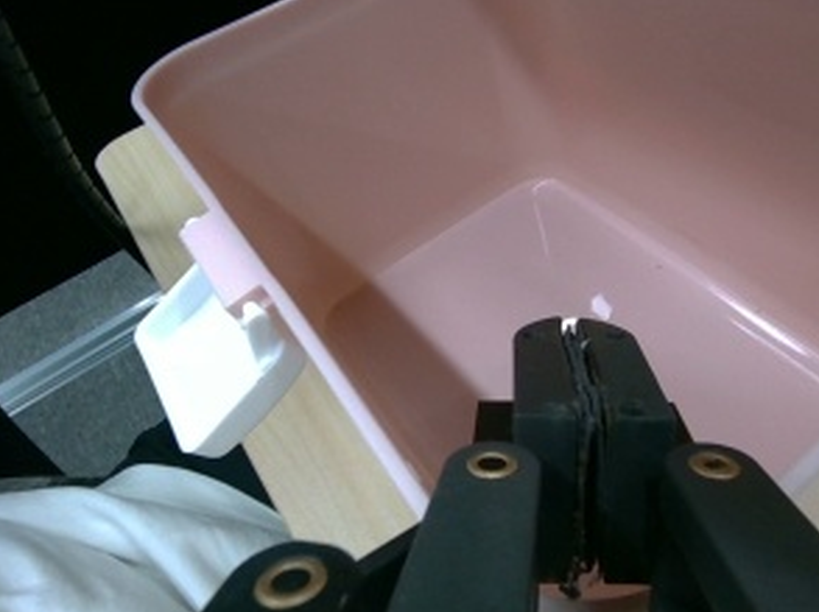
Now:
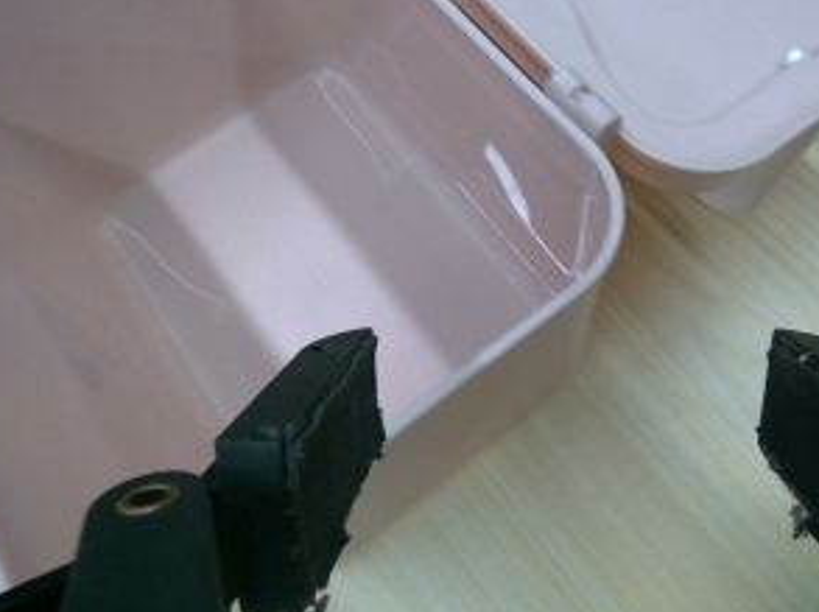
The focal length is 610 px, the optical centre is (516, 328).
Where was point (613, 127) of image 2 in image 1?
moved
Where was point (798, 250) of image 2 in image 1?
out of view
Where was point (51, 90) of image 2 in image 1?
[341, 163]
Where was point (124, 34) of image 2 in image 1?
[411, 115]
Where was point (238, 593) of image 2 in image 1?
on the gripper
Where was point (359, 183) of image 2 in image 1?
[606, 258]
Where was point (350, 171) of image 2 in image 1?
[596, 249]
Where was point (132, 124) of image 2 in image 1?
[390, 209]
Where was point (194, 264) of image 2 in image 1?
[438, 341]
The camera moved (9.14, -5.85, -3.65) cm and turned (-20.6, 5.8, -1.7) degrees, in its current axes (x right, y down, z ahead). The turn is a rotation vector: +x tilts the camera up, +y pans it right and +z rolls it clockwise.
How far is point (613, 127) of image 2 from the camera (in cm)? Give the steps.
Match in image 1: it moved, so can't triangulate
Estimated depth: about 14.3 cm
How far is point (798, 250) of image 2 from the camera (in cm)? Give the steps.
Match in image 1: out of view, so can't triangulate
Estimated depth: about 26.8 cm
